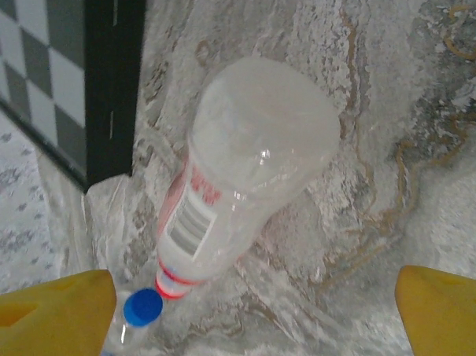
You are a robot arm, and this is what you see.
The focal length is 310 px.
Question: To make more packing room between the gripper and the blue cap at (x=142, y=310), which direction should the blue cap at (x=142, y=310) be pushed, as seen from the camera, left or right?
Answer: Left.

Question: In a depth map coloured red for near and blue for far, would the blue cap at (x=142, y=310) be redder than the bottle at (x=263, y=136)?
Answer: No.

Question: If the image is covered over from the bottom upward, is the bottle at (x=263, y=136) hidden before the blue cap at (x=142, y=310)?
Answer: No.

Question: Suppose a light puff of air blows the bottle at (x=263, y=136) slightly toward the camera's left. Do the bottle at (x=263, y=136) and the blue cap at (x=142, y=310) end up closer together or further apart?
Answer: Closer together.

Question: If they were matching objects, which would take up more pixels in this wrist-camera shot, the bottle at (x=263, y=136) or the blue cap at (x=142, y=310)?
Answer: The bottle.

